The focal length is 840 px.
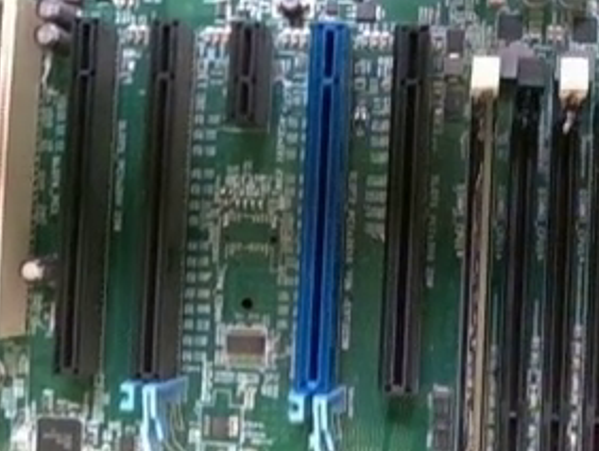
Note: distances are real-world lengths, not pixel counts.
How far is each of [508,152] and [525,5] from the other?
3.8 cm

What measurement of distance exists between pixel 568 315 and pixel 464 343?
0.086 ft

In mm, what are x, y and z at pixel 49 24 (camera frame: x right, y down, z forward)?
(-61, -49, 218)

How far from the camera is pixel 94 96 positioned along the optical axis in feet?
0.716

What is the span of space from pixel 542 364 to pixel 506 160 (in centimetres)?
5.1

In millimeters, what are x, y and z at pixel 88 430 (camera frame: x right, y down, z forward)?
(-53, 53, 221)

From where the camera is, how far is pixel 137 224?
22.3cm

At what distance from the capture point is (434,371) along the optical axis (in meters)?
0.205

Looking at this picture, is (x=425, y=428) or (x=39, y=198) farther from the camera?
(x=39, y=198)

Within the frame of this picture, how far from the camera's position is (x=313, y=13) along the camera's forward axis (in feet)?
0.716

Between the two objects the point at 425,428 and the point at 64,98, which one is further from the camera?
the point at 64,98

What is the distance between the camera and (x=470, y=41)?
210 millimetres

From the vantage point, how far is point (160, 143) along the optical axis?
215 millimetres

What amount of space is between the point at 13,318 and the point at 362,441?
92 mm

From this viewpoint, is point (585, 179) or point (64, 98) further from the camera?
point (64, 98)

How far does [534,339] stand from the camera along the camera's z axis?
0.651 feet

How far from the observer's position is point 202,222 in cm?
21.9

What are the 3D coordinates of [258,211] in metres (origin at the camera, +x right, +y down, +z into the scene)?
(-0.010, -0.003, 0.217)

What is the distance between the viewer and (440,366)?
20.4cm

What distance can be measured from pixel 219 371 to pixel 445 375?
0.057 m

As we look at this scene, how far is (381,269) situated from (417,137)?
0.111ft
